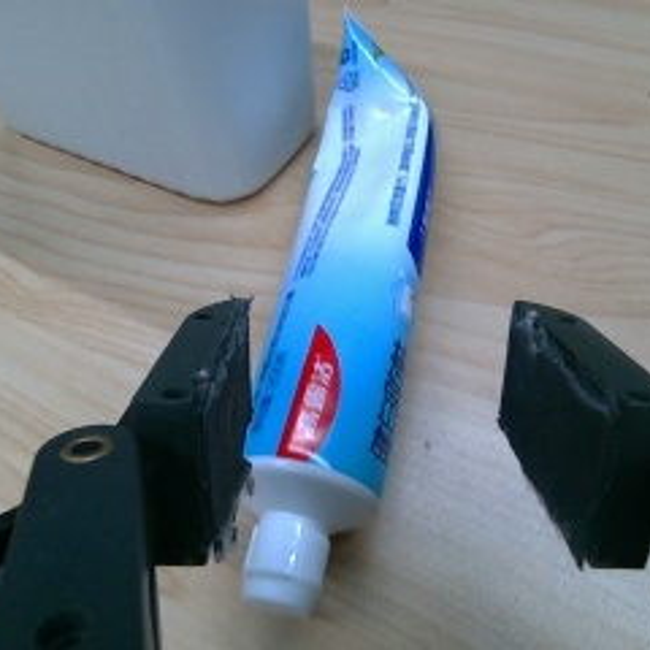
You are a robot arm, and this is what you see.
What gripper opening do I need for the blue-and-white toothpaste tube at pixel (x=320, y=437), in cm?
Roughly 3.6 centimeters.
What's the depth of the blue-and-white toothpaste tube at pixel (x=320, y=437) in this frame, in cm?
Roughly 12.9 centimeters.
